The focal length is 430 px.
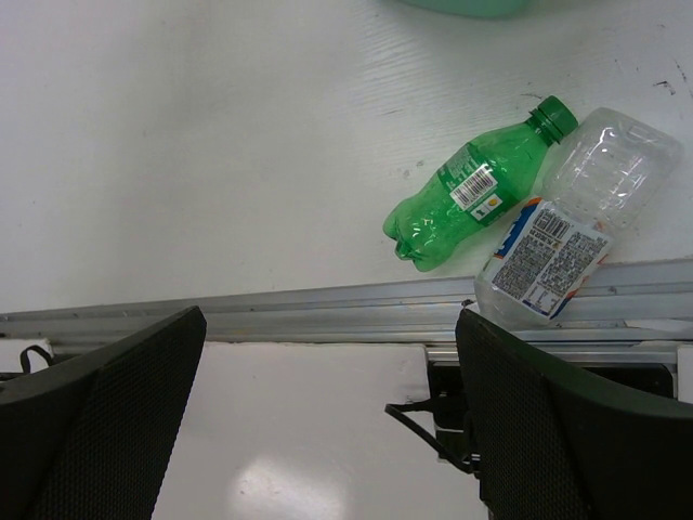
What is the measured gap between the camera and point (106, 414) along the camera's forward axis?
0.091m

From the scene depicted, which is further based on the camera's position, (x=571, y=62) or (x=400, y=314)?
(x=400, y=314)

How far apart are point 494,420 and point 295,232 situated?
35.7 centimetres

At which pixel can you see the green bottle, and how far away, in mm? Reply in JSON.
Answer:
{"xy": [478, 190], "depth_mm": 304}

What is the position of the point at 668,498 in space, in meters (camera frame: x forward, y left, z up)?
(0.054, -0.041, -0.030)

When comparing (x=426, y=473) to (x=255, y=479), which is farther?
(x=255, y=479)

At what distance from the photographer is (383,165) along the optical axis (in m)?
0.390

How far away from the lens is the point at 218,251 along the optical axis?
1.614 ft

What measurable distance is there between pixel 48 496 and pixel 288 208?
0.380m

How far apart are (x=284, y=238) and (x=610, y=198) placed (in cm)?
29.8

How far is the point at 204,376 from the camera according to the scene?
21.62 inches

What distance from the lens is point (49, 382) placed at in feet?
0.268

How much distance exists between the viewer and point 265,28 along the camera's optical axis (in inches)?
15.78

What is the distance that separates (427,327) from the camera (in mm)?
427

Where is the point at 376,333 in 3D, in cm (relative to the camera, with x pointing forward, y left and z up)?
(45.2, -3.1, -7.1)

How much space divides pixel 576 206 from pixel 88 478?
0.296m

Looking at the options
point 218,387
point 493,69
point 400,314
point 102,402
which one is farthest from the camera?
point 218,387

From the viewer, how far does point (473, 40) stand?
1.100 ft
